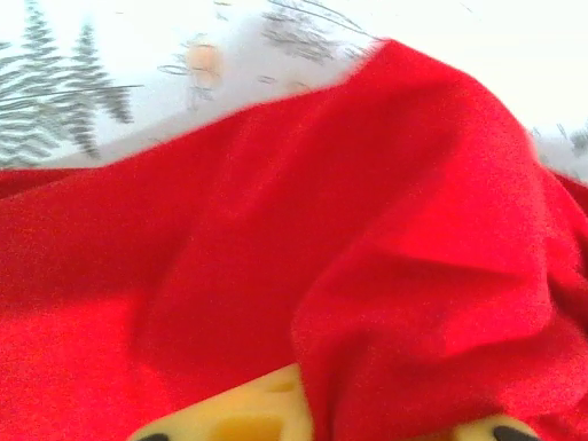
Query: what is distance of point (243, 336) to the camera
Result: 15.7 cm
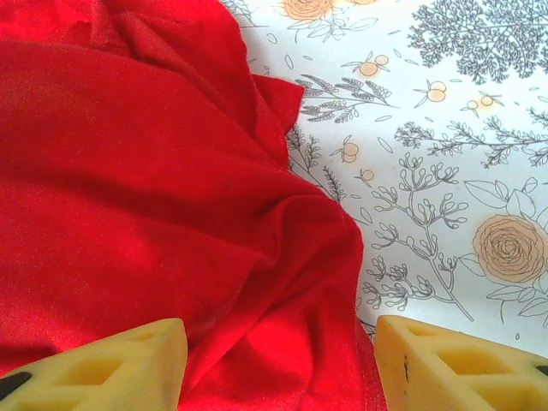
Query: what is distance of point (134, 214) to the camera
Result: 15.7 cm
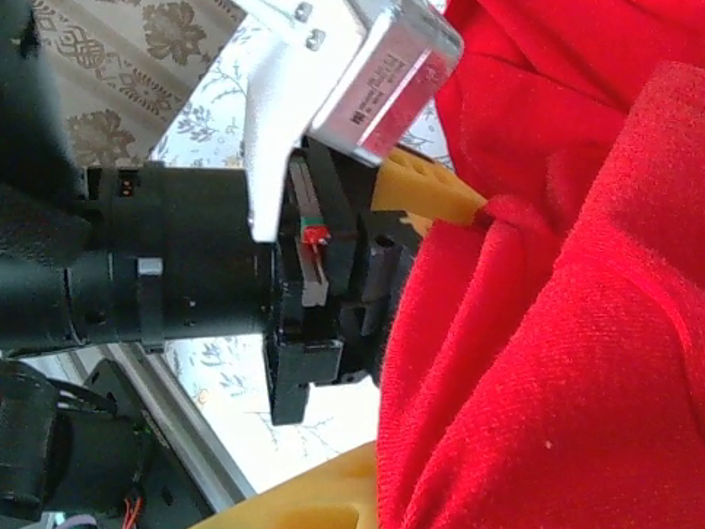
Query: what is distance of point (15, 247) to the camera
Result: 13.6 cm
